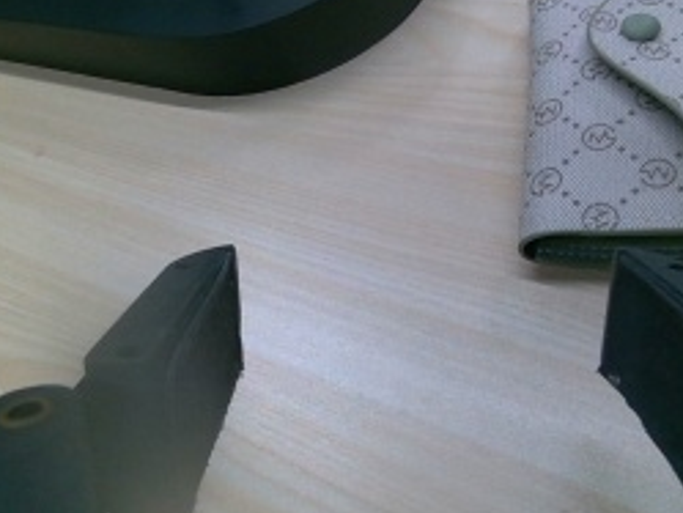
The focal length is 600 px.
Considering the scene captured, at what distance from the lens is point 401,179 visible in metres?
0.193

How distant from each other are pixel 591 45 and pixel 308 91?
4.08 inches

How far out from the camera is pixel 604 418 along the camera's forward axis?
13.9 centimetres

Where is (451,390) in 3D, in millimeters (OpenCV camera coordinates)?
(28, 35, 153)

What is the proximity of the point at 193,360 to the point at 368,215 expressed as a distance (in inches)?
4.65

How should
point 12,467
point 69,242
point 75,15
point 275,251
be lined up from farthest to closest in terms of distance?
point 75,15, point 69,242, point 275,251, point 12,467

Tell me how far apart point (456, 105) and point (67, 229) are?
0.487 feet

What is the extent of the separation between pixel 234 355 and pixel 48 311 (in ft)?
0.435

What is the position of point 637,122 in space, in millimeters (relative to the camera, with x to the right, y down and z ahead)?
(78, -35, 152)

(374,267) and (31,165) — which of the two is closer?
(374,267)

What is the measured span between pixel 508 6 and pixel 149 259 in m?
0.161

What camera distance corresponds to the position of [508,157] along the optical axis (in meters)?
0.186

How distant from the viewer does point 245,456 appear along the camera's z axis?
0.523ft

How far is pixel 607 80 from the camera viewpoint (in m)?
0.161

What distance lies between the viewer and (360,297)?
0.175 meters

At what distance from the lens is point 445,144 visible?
0.196m

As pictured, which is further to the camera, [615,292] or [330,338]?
[330,338]

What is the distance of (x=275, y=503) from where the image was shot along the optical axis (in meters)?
0.151

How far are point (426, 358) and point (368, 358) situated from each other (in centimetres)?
1.6

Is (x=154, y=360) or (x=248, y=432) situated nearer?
(x=154, y=360)

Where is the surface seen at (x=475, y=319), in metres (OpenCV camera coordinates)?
(0.037, 0.017, 0.161)

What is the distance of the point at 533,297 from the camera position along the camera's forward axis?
6.27 inches

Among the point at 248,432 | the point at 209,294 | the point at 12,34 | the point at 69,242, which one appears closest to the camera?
the point at 209,294
